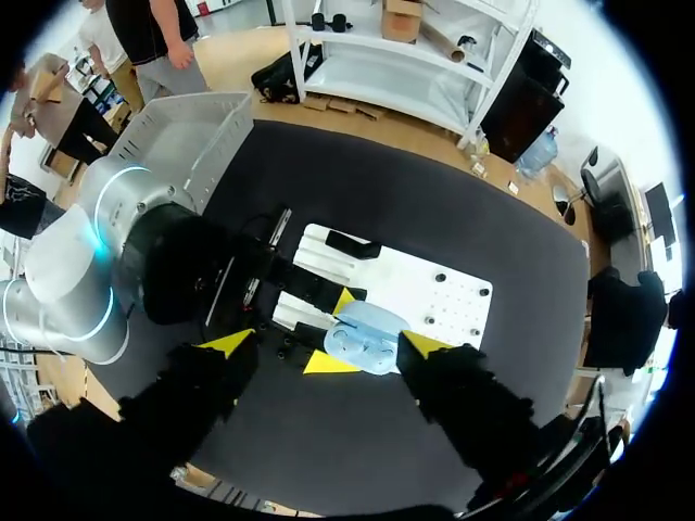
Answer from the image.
- depth to point x=390, y=445: 23.9 centimetres
- depth to the white board near x=456, y=296: 28.8 centimetres
- depth to point x=311, y=67: 123.6 centimetres
- depth to point x=367, y=244: 28.0 centimetres
- depth to point x=315, y=86: 120.0 centimetres
- depth to point x=466, y=335: 27.4 centimetres
- camera-to-point x=286, y=80 distance: 120.7 centimetres
- point x=407, y=167 camera depth: 34.6 centimetres
